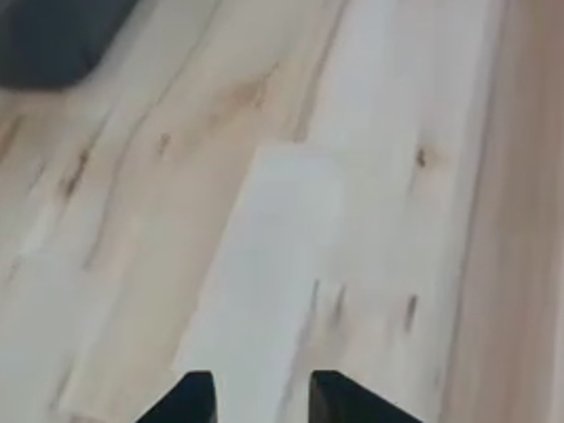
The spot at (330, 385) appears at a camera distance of 0.099 m.
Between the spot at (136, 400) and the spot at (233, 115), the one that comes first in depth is the spot at (136, 400).
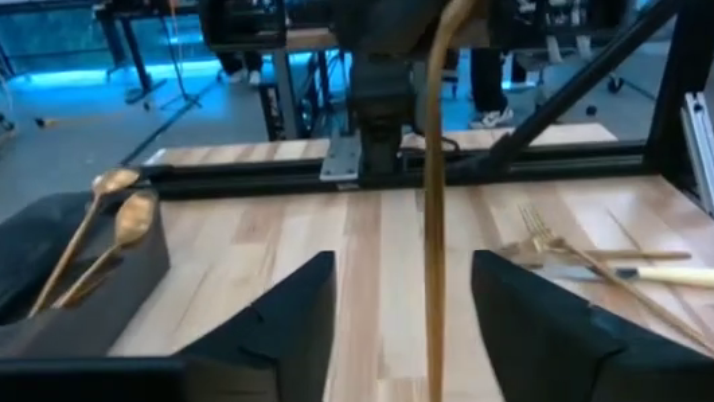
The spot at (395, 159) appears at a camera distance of 0.578 m.
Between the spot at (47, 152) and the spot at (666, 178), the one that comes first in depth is the spot at (666, 178).
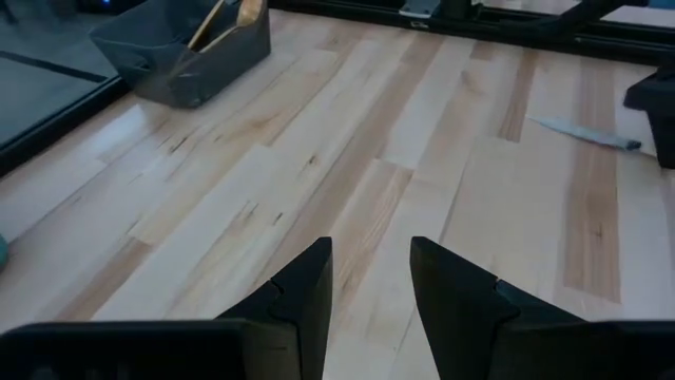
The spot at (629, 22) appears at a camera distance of 0.470 m.
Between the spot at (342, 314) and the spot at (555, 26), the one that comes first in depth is the spot at (342, 314).
